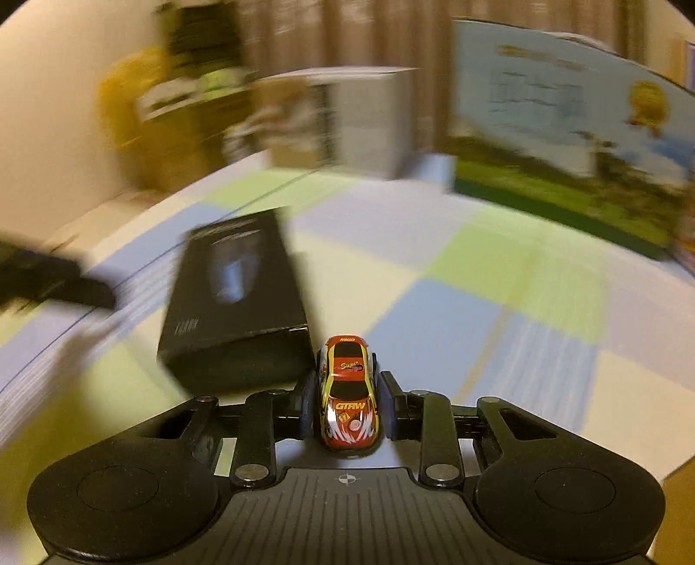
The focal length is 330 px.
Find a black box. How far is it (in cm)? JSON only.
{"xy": [235, 330], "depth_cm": 14.5}
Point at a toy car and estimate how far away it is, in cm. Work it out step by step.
Pixel: (348, 414)
Endpoints: (319, 394), (375, 392)
Span in the image = √((375 − 319)² + (394 − 392)²) = 56 px
Actual span ≈ 2.2 cm
Distance from the camera = focal length × actual span ÷ span in the image = 330 × 2.2 ÷ 56 = 13.0 cm
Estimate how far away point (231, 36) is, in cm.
126.1
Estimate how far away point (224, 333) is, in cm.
14.4
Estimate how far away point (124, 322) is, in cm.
21.7
